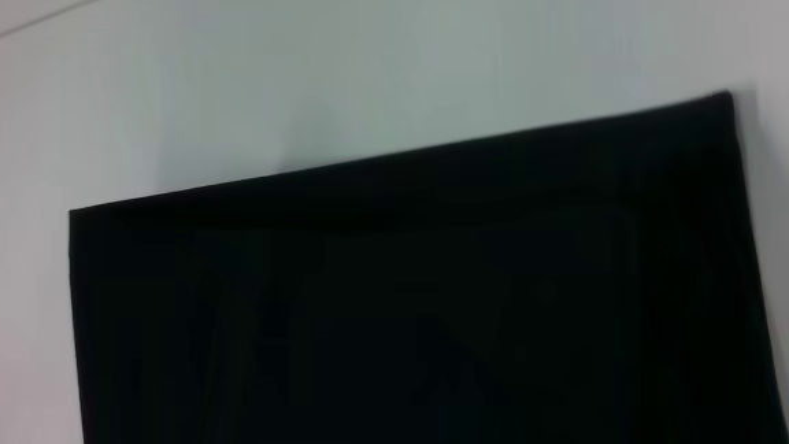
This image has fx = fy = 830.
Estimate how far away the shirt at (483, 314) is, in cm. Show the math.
Actual size ≈ 25.5 cm
Edge pixels: (79, 379), (758, 270)
Size in the image = √((758 - 79)² + (379 - 270)²) = 688 px
Depth = focal length · actual size / size in the image = 830 · 25.5 / 688 = 30.8 cm
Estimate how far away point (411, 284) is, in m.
0.318
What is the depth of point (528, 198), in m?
0.297
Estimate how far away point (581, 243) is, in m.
0.278
